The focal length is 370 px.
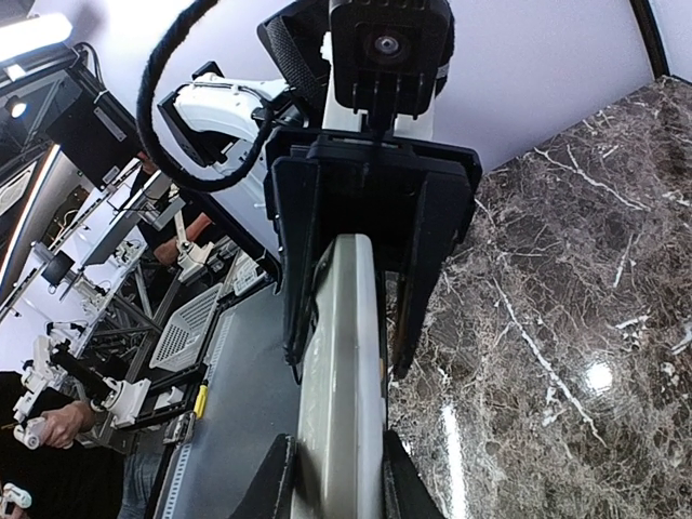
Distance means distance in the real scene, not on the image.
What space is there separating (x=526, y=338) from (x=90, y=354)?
3766 mm

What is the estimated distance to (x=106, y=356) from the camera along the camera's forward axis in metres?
3.106

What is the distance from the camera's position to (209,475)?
56.7 cm

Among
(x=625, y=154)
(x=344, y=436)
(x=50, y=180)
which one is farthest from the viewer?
(x=50, y=180)

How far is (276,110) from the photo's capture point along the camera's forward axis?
282 millimetres

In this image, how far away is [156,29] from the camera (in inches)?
22.08

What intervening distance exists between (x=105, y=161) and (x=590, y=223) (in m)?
1.021

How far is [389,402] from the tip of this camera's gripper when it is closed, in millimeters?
396

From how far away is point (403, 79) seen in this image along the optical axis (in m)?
0.112

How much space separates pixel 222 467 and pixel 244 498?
619 millimetres

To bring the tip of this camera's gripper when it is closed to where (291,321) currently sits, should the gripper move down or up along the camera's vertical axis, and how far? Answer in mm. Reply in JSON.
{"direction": "up", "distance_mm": 31}

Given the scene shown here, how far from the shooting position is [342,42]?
0.335 feet

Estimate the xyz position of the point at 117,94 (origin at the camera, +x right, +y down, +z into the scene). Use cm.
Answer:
(-47.0, -35.7, 64.9)

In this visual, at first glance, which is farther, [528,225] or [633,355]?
[528,225]

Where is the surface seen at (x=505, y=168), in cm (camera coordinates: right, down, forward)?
(31.9, -17.4, 63.4)

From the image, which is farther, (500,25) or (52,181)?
(52,181)

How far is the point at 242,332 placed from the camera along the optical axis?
84.9cm

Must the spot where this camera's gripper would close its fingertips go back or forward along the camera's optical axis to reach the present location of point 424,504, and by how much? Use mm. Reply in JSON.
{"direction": "back", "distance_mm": 34}

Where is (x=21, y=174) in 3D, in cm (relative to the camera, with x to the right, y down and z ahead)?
(-387.6, -105.7, 334.2)

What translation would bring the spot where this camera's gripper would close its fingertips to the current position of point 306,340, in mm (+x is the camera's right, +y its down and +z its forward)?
(-12, -22, 45)

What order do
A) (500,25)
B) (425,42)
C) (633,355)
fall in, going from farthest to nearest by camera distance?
1. (500,25)
2. (633,355)
3. (425,42)

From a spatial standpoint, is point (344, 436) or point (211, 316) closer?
point (344, 436)

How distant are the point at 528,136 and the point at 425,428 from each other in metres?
0.576

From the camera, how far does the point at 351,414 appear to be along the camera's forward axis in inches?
3.22

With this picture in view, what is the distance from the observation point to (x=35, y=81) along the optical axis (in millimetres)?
477

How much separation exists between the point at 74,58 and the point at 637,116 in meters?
1.088

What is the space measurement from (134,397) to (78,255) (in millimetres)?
3016
